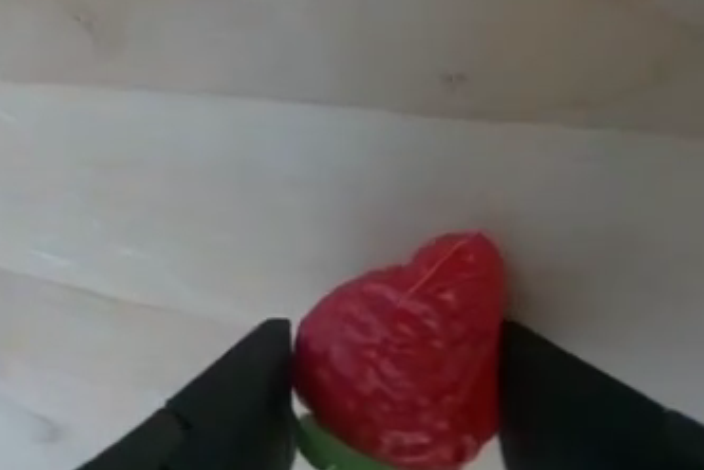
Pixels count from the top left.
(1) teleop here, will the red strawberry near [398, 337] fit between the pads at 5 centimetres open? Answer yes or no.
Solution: Yes
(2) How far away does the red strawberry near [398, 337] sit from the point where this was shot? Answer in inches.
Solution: It's about 3.6 inches away.
